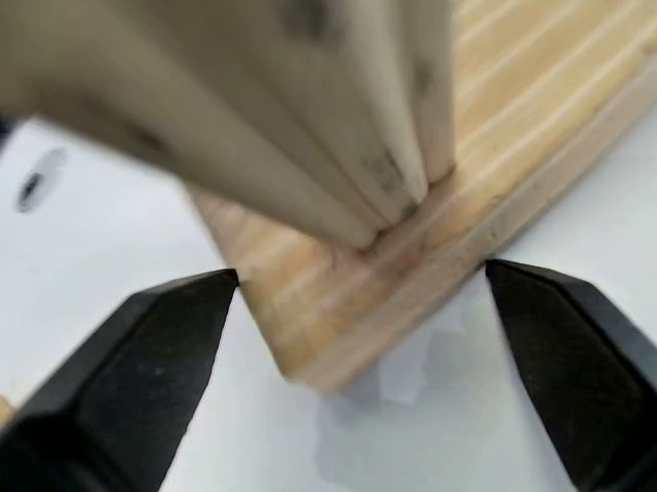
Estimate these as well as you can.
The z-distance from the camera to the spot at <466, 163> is 82 mm.
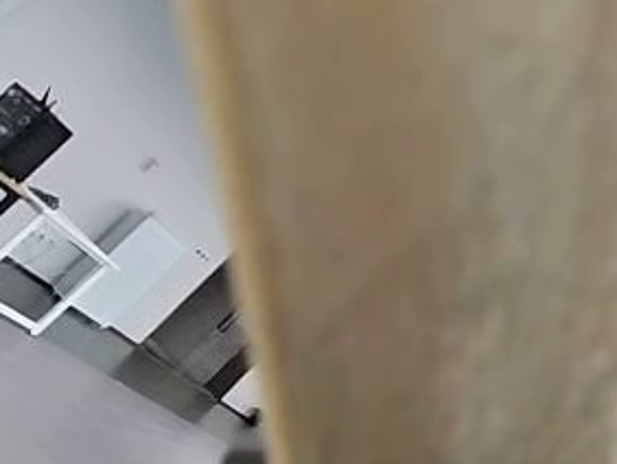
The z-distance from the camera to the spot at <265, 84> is 44 mm.
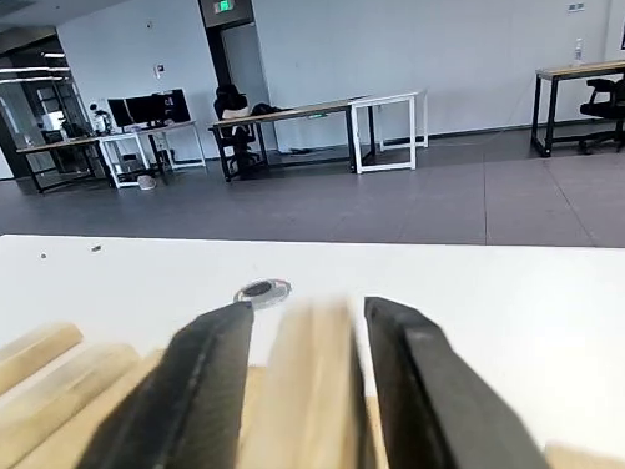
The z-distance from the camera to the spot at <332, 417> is 76 mm.
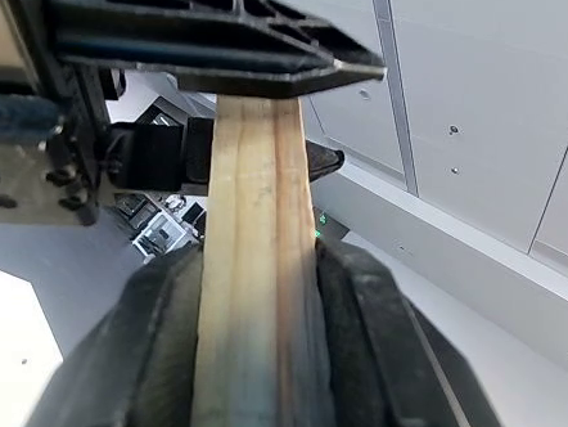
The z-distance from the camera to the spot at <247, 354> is 78 mm.
